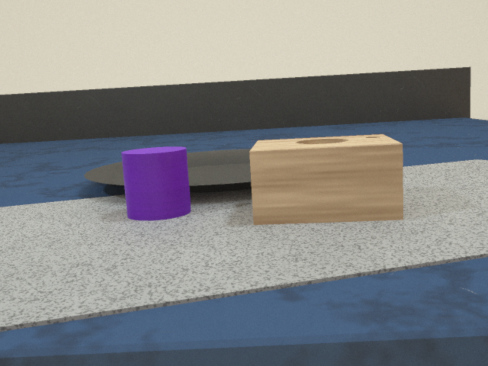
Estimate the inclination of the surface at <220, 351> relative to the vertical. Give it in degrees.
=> 1 degree.
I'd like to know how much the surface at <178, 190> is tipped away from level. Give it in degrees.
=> 90 degrees.
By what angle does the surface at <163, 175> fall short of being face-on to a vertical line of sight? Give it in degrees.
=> 90 degrees.
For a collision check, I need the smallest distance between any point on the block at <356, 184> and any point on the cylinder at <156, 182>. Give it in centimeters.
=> 4.8 cm.
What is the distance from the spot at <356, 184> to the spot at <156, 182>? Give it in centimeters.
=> 13.1 cm.
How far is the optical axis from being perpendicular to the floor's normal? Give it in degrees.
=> 9 degrees.
